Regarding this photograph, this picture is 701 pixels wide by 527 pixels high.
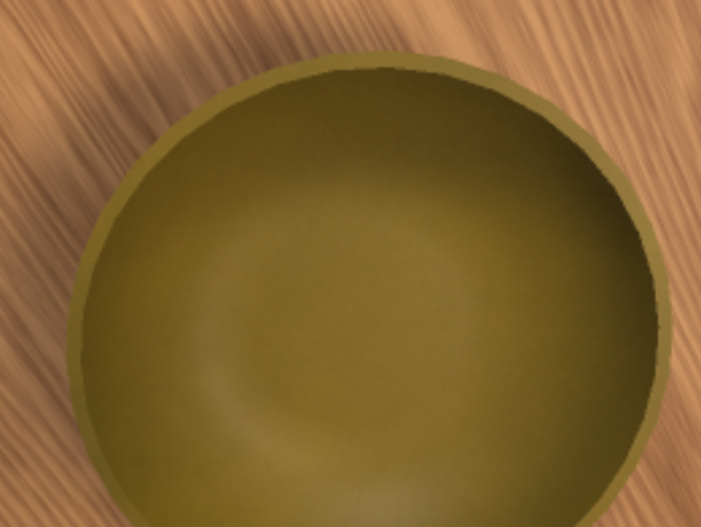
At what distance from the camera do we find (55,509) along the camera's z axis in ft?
0.78

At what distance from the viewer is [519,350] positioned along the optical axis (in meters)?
0.23

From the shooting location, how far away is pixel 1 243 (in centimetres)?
22.2

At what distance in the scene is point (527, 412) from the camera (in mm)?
231

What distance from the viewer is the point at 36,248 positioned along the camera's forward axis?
0.22 m

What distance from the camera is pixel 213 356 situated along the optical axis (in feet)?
0.75
